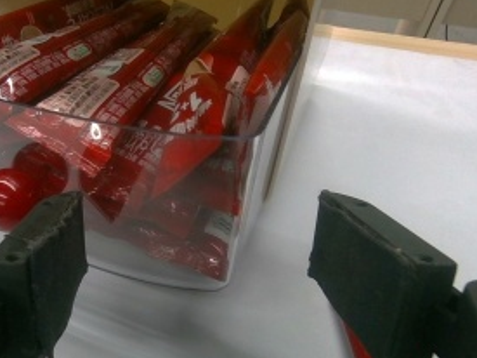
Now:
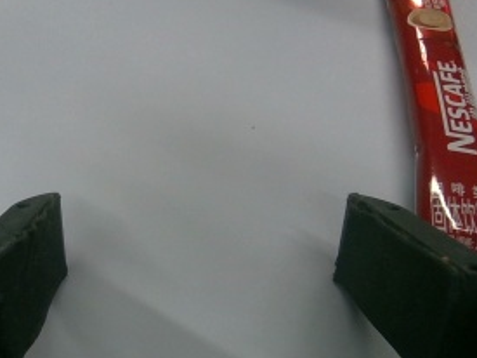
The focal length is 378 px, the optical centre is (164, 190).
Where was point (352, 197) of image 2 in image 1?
on the gripper
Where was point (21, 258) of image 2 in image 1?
on the gripper
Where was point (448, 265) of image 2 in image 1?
on the gripper
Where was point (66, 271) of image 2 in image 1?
on the gripper
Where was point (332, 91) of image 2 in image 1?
out of view
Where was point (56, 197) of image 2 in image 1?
on the gripper
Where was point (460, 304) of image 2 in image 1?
on the gripper
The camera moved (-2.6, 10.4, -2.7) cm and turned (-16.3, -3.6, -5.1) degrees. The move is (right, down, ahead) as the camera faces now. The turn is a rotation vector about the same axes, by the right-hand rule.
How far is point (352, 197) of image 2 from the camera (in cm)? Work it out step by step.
Match in image 1: it moves with the camera, so can't triangulate
Depth ≈ 8.8 cm
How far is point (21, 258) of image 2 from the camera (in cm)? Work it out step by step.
Match in image 1: it moves with the camera, so can't triangulate
Depth ≈ 7.1 cm
